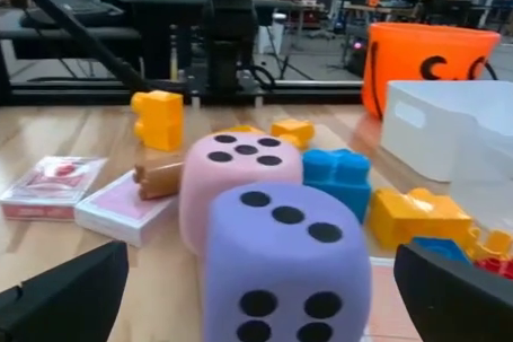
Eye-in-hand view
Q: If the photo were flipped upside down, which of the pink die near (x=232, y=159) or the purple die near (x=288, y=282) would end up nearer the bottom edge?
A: the pink die
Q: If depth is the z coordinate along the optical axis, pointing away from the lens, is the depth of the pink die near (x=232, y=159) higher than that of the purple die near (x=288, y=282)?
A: yes
